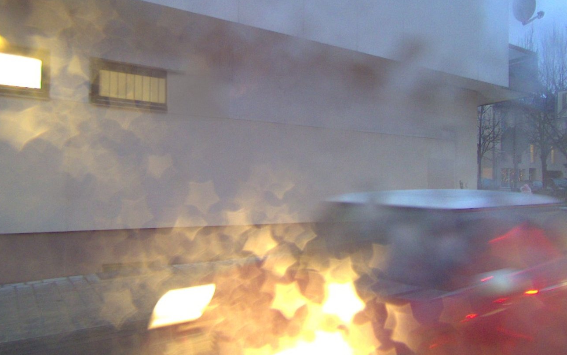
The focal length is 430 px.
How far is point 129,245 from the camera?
22.2 ft

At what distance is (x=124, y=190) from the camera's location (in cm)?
669

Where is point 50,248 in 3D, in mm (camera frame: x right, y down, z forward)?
(-3358, 980, 6120)

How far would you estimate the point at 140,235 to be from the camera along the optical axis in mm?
6856

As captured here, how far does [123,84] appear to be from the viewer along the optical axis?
268 inches

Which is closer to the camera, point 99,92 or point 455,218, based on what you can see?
point 455,218

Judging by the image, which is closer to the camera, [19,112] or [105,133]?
[19,112]

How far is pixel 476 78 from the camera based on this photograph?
10.8m

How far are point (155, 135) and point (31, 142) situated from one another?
1776mm

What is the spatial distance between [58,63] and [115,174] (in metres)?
1.76

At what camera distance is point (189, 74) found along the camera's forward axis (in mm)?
7383

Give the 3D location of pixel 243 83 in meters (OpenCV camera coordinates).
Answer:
(-0.75, -1.67, 7.92)

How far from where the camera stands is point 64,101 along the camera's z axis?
20.3 ft

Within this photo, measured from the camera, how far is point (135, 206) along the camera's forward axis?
6.78 metres

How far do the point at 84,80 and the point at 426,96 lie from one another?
783 centimetres

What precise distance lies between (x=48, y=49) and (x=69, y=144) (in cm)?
135

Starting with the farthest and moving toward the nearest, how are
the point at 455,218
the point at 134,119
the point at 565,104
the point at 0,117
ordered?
the point at 565,104, the point at 134,119, the point at 0,117, the point at 455,218

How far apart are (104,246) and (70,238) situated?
0.51 metres

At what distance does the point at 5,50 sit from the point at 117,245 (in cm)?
311

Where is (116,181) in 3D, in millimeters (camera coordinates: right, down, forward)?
(-2599, 56, 6619)

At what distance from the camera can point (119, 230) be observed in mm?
6692

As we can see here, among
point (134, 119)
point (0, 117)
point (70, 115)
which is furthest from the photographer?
point (134, 119)

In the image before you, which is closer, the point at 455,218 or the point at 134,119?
the point at 455,218
